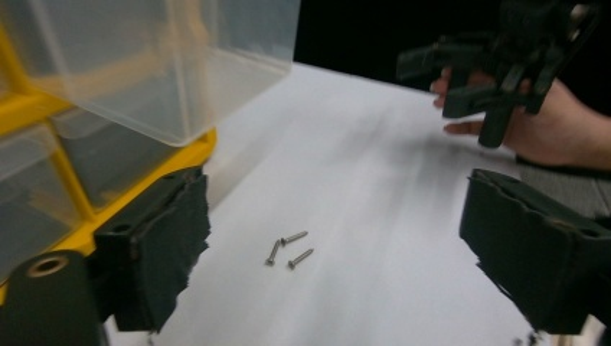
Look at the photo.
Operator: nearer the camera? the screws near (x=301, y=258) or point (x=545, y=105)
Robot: screws near (x=301, y=258)
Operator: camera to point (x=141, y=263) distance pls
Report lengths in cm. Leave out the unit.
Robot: 6.3
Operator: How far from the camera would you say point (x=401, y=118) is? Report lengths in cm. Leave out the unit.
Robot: 42.8
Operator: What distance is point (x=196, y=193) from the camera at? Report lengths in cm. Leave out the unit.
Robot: 8.8
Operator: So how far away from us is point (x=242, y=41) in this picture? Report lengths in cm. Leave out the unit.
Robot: 15.3
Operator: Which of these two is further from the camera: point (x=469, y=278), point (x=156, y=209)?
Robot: point (x=469, y=278)
